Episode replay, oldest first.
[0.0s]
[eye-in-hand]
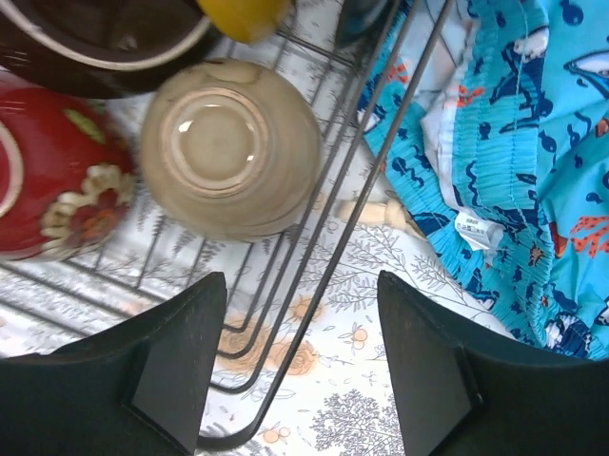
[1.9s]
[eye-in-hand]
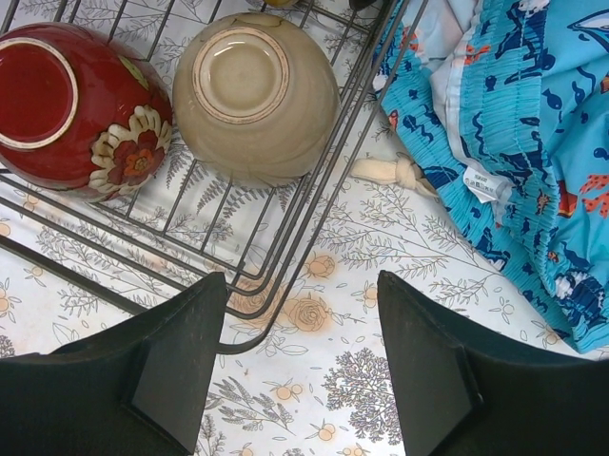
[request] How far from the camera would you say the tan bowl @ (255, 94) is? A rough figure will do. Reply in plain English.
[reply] 20 cm from the camera.
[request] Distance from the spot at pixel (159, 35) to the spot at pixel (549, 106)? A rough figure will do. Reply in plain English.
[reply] About 29 cm apart.
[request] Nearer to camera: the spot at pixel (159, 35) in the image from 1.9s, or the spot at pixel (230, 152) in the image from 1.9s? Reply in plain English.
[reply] The nearer one is the spot at pixel (230, 152) in the image from 1.9s.
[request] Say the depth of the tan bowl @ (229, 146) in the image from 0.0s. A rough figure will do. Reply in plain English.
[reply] Estimated at 18 cm.
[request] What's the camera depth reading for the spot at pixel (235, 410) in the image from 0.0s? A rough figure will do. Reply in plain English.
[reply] The depth is 29 cm.
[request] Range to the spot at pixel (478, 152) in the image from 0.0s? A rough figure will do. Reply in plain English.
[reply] About 22 cm from the camera.
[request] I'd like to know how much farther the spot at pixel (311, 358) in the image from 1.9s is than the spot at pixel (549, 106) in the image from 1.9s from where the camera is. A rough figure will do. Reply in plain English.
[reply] 5 cm.
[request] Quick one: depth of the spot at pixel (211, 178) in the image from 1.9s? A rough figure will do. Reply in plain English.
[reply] Depth: 29 cm.
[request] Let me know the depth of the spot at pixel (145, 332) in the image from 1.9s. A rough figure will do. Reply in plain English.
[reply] Roughly 8 cm.
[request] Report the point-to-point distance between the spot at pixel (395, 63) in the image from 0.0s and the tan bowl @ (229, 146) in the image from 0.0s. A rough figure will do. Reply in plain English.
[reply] Looks like 14 cm.
